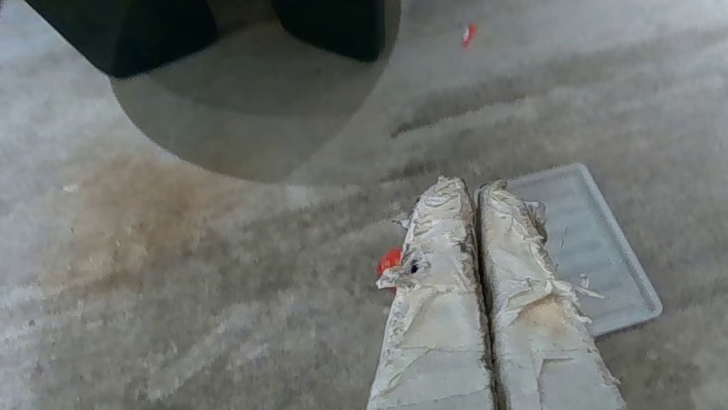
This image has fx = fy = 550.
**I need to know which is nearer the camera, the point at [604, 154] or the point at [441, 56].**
point at [604, 154]

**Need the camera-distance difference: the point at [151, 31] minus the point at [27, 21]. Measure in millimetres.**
-252

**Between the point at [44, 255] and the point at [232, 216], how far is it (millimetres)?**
308

